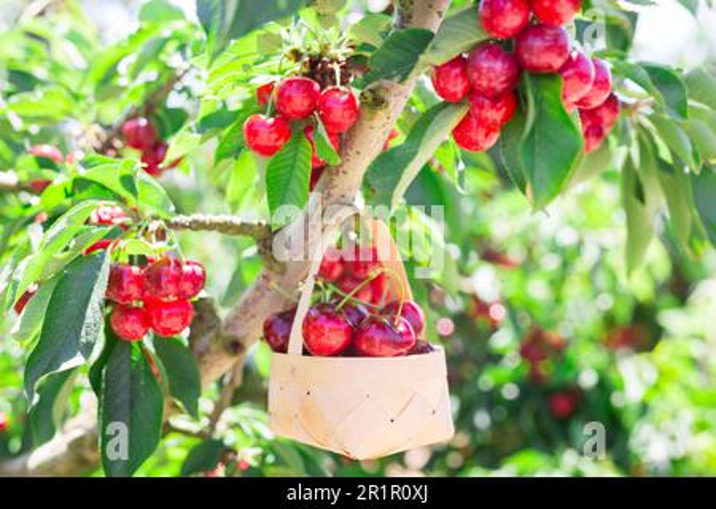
I'd like the distance from the camera to the basket handle. Give it in centimeters. No need to be exact. Return JSON.
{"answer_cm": 58}

What's the depth of the red cherry at column 384, row 336 in this frame, in centimeters? No need to be exact. Return JSON.
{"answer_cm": 57}

From where this photo was taken, how far away is the cluster of cherries at column 354, row 314, in centimeters? No need to be exact. Return JSON.
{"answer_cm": 59}

